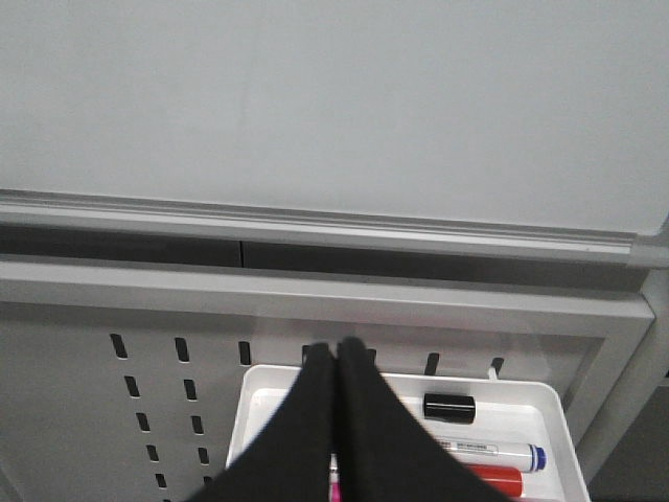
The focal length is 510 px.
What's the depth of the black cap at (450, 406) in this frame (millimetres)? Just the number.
330
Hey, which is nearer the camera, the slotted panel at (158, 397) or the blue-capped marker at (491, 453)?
blue-capped marker
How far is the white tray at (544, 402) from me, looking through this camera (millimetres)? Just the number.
330
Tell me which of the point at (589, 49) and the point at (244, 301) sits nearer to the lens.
point at (589, 49)
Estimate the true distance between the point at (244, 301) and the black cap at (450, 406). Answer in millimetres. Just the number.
151
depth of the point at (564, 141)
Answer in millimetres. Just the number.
233
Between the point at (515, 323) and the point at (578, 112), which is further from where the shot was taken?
point at (515, 323)
